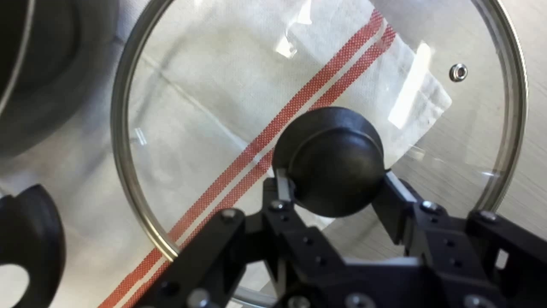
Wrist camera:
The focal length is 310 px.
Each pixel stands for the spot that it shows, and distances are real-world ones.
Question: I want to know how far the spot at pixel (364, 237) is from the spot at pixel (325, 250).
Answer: Approx. 178 mm

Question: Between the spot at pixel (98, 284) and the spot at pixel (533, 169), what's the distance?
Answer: Approx. 359 mm

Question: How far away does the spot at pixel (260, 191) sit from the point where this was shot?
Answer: Approx. 236 mm

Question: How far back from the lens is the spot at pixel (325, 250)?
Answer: Approx. 93 mm

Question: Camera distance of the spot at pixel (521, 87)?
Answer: Approx. 178 mm

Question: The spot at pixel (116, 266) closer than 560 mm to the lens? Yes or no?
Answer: Yes

